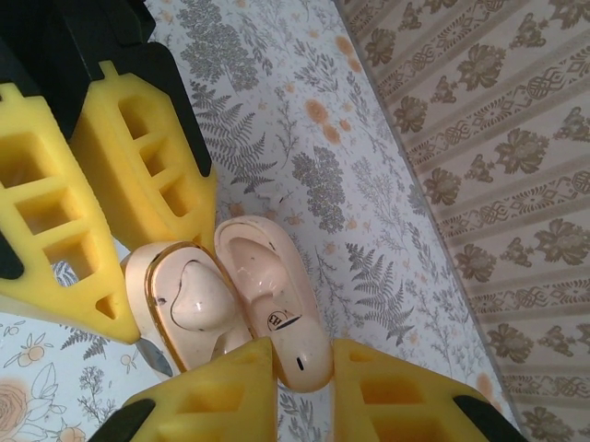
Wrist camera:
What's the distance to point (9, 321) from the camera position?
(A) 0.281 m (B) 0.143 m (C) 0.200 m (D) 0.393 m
A
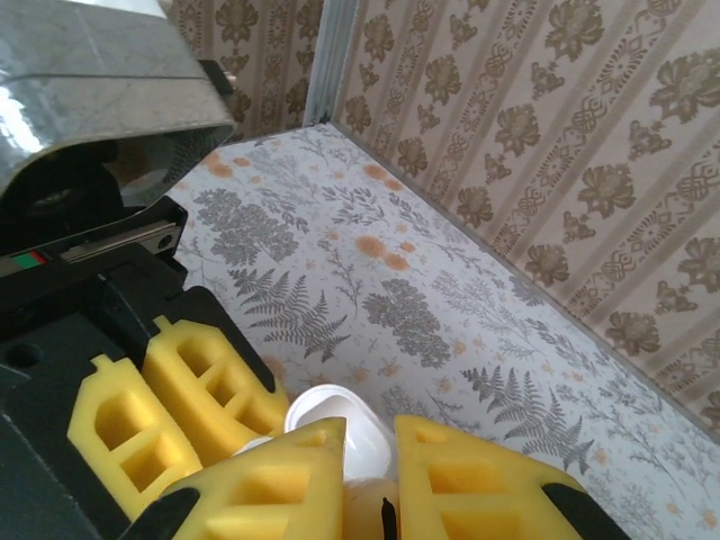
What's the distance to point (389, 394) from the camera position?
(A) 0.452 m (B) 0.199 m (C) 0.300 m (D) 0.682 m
A
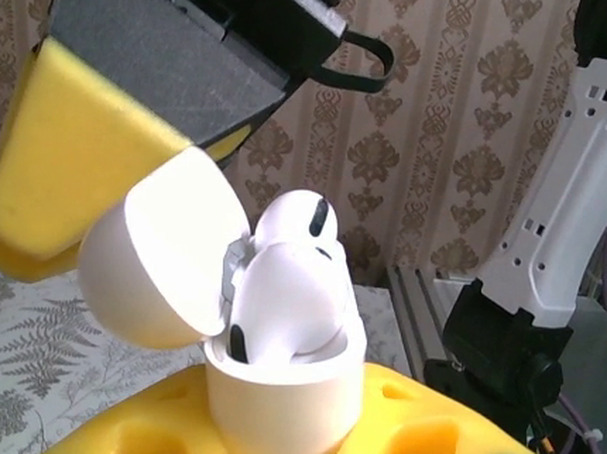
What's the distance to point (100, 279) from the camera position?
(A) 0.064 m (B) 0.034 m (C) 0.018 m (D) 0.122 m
A
